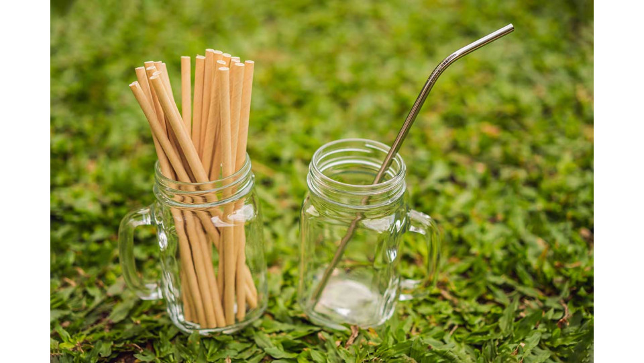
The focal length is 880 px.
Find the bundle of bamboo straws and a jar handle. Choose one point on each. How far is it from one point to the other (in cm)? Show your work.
Bundle of bamboo straws: pixel (204, 162), depth ≈ 61.0 cm
Jar handle: pixel (129, 253), depth ≈ 64.7 cm
Difference in the image plane ≈ 8.9 cm
Depth difference = 64.7 - 61.0 = 3.7 cm
Distance = sqrt(difference in the image plane^2 + depth difference^2) = sqrt(8.9^2 + 3.7^2) = 9.6 cm
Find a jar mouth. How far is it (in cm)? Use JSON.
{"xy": [204, 189], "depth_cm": 60.1}
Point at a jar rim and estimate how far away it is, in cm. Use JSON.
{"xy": [206, 184], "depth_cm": 59.8}
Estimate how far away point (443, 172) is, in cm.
85.0
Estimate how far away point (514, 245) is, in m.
0.76
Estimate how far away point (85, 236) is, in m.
0.76
